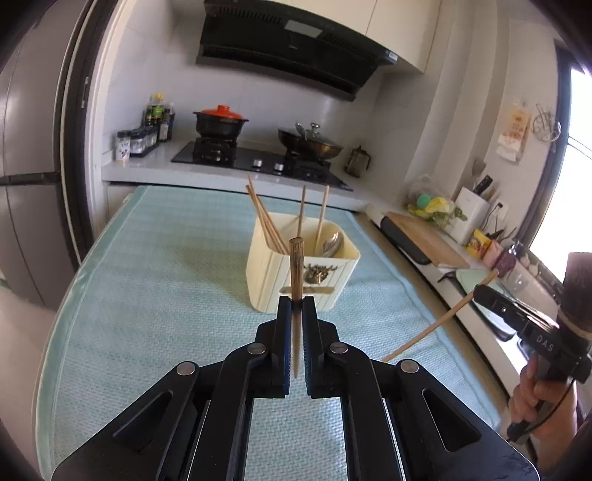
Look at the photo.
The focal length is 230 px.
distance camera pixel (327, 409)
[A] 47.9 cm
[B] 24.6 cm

B

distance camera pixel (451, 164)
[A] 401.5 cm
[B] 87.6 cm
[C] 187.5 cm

B

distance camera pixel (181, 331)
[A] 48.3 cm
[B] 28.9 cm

B

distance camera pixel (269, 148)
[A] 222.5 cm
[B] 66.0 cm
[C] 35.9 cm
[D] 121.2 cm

D

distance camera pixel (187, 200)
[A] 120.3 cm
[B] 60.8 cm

B

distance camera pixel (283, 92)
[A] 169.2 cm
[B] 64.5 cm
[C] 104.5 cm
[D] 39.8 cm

C

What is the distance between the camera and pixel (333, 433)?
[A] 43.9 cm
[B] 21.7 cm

B

